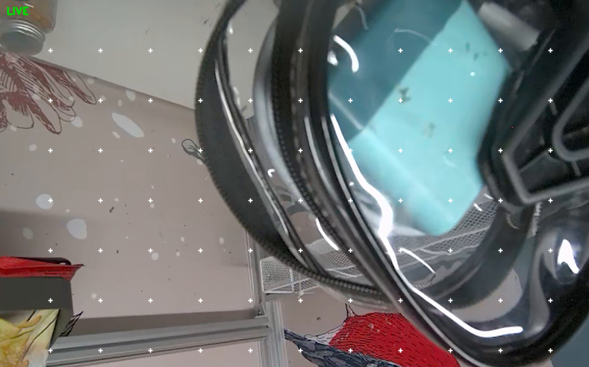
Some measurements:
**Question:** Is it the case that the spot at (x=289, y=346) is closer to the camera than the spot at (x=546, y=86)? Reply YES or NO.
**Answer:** NO

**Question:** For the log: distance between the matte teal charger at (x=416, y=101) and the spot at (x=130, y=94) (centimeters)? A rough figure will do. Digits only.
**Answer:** 80

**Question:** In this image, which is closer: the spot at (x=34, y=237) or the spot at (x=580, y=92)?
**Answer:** spot at (x=580, y=92)

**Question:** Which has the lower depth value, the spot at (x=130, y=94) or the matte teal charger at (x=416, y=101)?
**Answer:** matte teal charger at (x=416, y=101)

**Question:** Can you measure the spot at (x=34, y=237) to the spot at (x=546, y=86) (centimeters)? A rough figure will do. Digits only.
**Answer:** 69

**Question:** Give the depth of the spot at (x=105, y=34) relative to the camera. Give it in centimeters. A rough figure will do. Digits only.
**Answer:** 62

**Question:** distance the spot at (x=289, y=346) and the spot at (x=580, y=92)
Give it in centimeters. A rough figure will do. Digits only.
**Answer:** 79

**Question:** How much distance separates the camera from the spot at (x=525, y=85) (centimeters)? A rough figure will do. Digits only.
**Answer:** 9

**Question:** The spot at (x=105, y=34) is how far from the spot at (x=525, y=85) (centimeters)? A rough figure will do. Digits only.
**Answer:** 65

